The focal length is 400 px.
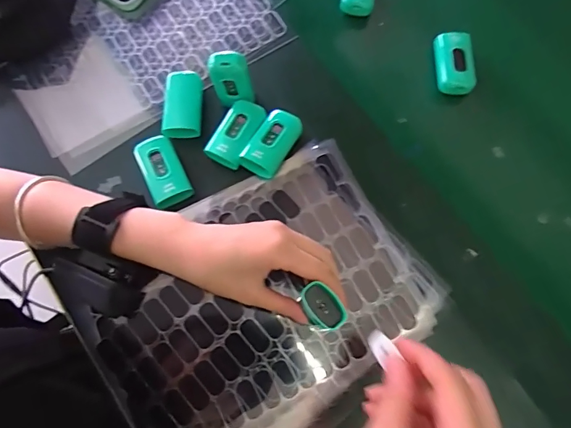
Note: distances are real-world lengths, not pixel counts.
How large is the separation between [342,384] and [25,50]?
18.44 inches

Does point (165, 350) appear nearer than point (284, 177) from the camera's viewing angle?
Yes

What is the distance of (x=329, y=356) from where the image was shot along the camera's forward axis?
34.7cm

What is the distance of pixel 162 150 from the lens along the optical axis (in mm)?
387

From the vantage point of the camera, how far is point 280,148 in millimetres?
387

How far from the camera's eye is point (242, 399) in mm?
336

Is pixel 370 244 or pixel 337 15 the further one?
pixel 337 15

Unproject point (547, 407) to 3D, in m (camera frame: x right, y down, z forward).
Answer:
(0.224, 0.165, 0.345)

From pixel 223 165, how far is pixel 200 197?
39 millimetres

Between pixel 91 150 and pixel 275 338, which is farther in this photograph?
pixel 91 150

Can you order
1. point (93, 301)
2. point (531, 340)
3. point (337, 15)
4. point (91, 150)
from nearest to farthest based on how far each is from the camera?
point (93, 301) < point (531, 340) < point (91, 150) < point (337, 15)

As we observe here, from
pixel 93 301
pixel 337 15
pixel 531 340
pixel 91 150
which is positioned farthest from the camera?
pixel 337 15

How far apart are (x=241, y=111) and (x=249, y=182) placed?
0.072m

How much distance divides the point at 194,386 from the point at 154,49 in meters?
0.347

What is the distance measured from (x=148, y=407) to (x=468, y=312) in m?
0.286

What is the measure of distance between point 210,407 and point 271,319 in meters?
0.087

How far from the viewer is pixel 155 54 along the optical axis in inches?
17.29

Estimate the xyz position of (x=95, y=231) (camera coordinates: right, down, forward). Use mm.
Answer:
(-148, 14, 314)

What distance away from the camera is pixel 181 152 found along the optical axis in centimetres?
40.9

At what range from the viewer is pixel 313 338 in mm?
350

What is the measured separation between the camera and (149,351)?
0.344 metres

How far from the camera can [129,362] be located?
0.339 meters

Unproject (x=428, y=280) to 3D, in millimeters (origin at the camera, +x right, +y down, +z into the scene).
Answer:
(131, 61, 371)
